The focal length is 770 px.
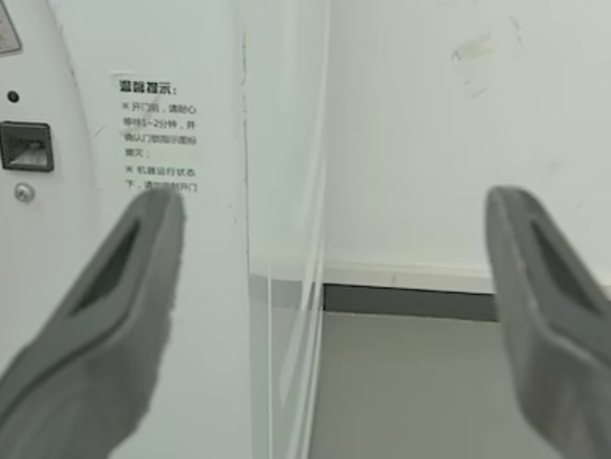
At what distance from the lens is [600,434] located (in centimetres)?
7.9

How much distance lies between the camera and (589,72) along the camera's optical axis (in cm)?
87.4

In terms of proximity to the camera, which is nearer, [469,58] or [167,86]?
[167,86]

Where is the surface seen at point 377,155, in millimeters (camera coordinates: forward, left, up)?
(963, -92, 95)

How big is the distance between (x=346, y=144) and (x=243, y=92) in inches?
26.34

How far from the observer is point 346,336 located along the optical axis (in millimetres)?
1033

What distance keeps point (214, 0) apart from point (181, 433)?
0.692ft

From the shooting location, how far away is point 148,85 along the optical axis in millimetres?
298

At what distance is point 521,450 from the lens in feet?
2.787

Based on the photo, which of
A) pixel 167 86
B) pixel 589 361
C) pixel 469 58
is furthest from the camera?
pixel 469 58

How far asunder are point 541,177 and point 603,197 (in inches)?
3.20

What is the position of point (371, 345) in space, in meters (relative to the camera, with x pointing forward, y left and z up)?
(1.014, -0.087, -0.148)

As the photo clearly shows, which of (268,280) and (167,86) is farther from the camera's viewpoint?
(268,280)

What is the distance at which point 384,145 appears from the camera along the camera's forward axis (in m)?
0.956

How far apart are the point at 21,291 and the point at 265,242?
4.72 inches

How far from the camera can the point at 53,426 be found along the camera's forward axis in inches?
3.10

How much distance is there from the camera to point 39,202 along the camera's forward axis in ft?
1.154

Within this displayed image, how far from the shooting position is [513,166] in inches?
36.91

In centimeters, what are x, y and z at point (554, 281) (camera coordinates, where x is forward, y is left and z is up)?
(9.6, -3.1, -0.6)

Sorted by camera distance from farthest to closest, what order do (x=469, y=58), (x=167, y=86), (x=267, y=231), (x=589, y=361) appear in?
(x=469, y=58) > (x=267, y=231) > (x=167, y=86) > (x=589, y=361)

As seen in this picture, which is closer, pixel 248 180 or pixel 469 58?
pixel 248 180

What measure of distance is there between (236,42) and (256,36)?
0.073 feet

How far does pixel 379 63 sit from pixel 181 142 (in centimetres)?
63.6
